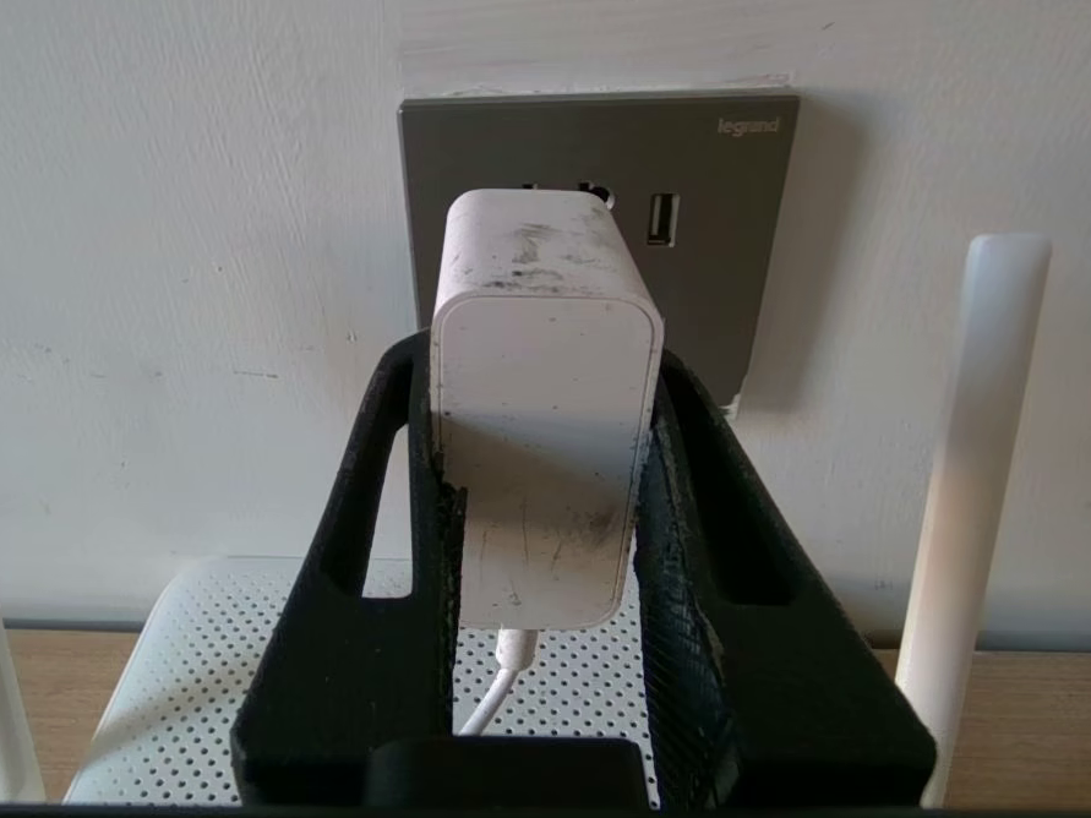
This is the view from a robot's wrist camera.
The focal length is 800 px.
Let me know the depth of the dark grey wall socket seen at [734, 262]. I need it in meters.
I'd estimate 0.195m.
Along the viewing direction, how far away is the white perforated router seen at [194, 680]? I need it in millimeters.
About 240mm.
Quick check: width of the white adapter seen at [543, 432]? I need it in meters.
It measures about 0.029m.
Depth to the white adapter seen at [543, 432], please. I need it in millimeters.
About 109mm from the camera.
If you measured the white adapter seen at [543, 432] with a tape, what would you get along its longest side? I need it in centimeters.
close to 7.1cm
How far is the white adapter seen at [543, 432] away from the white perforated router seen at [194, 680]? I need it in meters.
Straight line: 0.179m.
